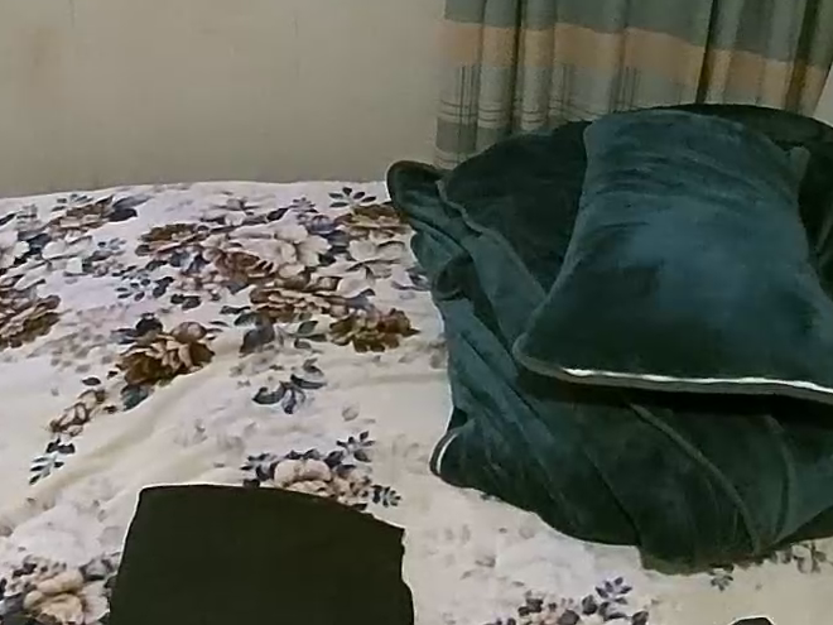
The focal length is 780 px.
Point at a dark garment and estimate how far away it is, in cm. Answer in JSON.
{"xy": [246, 592], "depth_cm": 73.9}
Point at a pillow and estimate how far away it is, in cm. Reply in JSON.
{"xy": [688, 279], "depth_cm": 94.3}
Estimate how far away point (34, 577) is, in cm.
78.8
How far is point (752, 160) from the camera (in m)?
1.243
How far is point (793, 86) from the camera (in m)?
1.735
